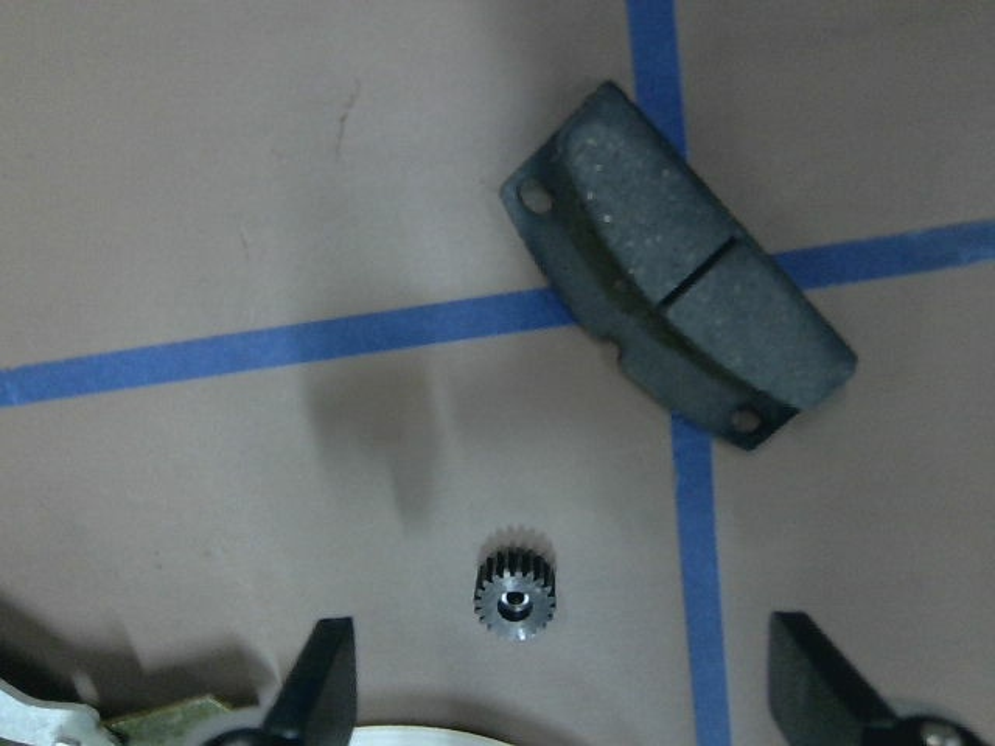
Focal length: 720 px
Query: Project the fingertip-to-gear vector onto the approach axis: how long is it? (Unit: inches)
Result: 1.1 in
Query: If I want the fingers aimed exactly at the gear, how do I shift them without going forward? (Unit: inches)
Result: 0.3 in to the left and 0.0 in up
